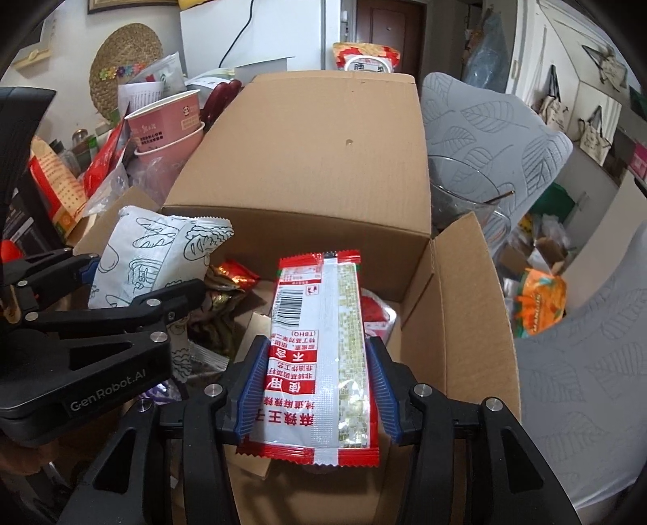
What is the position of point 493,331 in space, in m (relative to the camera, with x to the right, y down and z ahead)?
(0.071, 0.023, 0.081)

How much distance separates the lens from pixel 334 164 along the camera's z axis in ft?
0.604

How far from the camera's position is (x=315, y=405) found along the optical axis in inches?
3.68

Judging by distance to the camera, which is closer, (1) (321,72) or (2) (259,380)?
(2) (259,380)

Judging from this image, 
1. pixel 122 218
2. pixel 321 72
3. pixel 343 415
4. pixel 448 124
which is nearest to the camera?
pixel 343 415

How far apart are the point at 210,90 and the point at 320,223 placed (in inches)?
14.87

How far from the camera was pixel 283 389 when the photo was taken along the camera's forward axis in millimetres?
98

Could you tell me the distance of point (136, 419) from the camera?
0.173 feet

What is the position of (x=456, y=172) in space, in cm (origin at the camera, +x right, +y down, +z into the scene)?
(13.9, -10.4, 20.8)

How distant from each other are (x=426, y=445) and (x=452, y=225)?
0.129 meters

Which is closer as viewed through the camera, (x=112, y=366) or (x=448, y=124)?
(x=112, y=366)

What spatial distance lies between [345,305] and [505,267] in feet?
4.335

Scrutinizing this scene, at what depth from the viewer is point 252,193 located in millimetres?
183

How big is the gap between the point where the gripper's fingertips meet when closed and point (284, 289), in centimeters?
3.5

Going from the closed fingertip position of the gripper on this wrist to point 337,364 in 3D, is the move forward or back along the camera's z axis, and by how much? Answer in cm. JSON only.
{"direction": "back", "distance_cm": 2.7}

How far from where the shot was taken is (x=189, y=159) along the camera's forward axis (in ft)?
0.679

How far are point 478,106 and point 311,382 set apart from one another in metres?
0.565

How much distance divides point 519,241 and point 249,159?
1.493 m

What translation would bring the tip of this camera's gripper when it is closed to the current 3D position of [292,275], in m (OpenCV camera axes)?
(-0.016, -0.037, 0.007)

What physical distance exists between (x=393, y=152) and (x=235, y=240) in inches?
6.08

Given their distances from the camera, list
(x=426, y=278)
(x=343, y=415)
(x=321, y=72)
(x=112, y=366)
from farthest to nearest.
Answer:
(x=321, y=72)
(x=426, y=278)
(x=343, y=415)
(x=112, y=366)

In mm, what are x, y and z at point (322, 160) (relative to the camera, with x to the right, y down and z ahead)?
(3, -94, 187)

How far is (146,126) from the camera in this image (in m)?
0.163

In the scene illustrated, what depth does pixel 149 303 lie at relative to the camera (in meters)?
0.095

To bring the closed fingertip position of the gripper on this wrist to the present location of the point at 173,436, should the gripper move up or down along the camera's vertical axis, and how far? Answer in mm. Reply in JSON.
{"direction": "down", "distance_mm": 17}

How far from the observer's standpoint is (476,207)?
6.47 inches

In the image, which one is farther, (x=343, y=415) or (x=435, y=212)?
(x=435, y=212)
